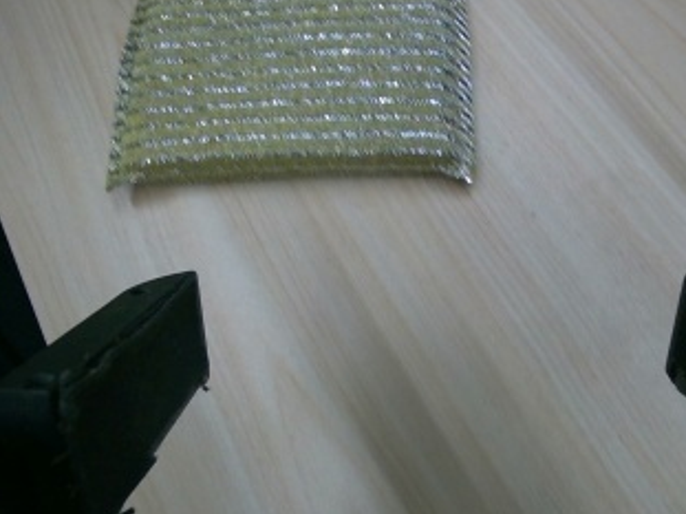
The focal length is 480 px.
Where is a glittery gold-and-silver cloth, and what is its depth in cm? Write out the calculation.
Position in the image: (283, 84)
Edge pixels: (121, 90), (471, 86)
Size in the image = √((471 - 121)² + (90 - 86)²) = 350 px
Physical size ≈ 13.7 cm
Distance = focal length · physical size / size in the image = 480 · 13.7 / 350 = 18.8 cm
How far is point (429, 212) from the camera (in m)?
0.17
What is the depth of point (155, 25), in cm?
19.8
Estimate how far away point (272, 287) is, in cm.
16.3
